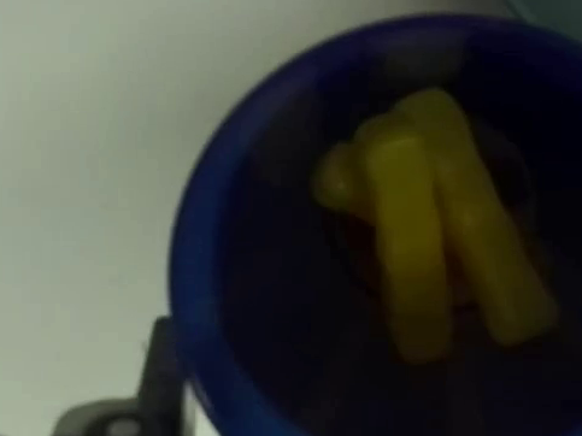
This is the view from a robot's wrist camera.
How far away does pixel (365, 184) sit from the point where this was shot? Report lengths in millimeters.
Around 173 mm
Am I right that pixel (421, 353) is closer to the camera than pixel (48, 361), or not? Write 1 for yes and 0 for no.
1
Which of pixel (124, 255) or pixel (440, 347) is the shorter distance from the camera?
Pixel (440, 347)
Pixel (90, 211) farther than pixel (546, 261) by? Report lengths in millimeters.
Around 55 mm
How much distance lies between pixel (440, 347) and pixel (365, 184), point to point? Report lengths in millimeters.
Around 35 mm
